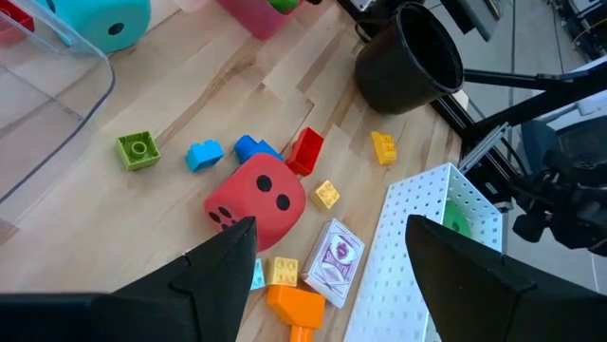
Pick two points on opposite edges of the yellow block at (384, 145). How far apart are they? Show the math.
Real span ≈ 5.5 cm
Edges: (381, 134), (389, 163)
Apparent span = √((389 - 381)² + (163 - 134)²) = 30 px
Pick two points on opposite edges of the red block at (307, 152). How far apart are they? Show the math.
Real span ≈ 3.5 cm
Edges: (293, 146), (317, 157)
Apparent span = √((317 - 293)² + (157 - 146)²) = 26 px
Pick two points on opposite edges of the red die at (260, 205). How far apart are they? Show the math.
Real span ≈ 7.8 cm
Edges: (232, 175), (286, 233)
Apparent span = √((286 - 232)² + (233 - 175)²) = 79 px
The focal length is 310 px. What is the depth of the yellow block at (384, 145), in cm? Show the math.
Distance = focal length · real span / apparent span = 310 · 5.5 / 30 = 56.8 cm
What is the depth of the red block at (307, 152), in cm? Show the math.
Distance = focal length · real span / apparent span = 310 · 3.5 / 26 = 41.7 cm
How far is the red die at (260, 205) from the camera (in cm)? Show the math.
Distance = focal length · real span / apparent span = 310 · 7.8 / 79 = 30.6 cm
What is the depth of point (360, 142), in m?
0.542
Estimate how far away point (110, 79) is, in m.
0.338
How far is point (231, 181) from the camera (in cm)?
30.1
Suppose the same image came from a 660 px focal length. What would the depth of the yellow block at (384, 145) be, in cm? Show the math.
Distance = focal length · real span / apparent span = 660 · 5.5 / 30 = 121.0 cm
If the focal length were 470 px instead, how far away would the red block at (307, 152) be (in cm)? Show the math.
Distance = focal length · real span / apparent span = 470 · 3.5 / 26 = 63.3 cm
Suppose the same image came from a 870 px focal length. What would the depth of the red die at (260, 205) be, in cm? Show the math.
Distance = focal length · real span / apparent span = 870 · 7.8 / 79 = 85.9 cm
